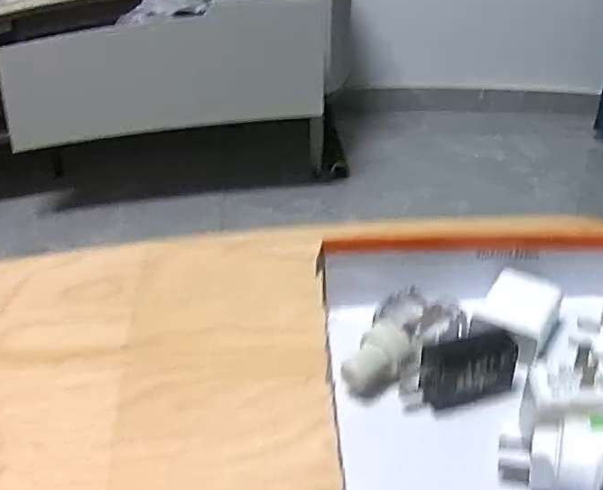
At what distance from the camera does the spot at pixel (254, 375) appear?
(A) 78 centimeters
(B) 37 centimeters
B
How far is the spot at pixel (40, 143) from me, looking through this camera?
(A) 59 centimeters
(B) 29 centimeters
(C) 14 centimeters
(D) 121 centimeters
D
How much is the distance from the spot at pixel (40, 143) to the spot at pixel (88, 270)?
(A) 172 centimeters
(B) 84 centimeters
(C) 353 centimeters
B
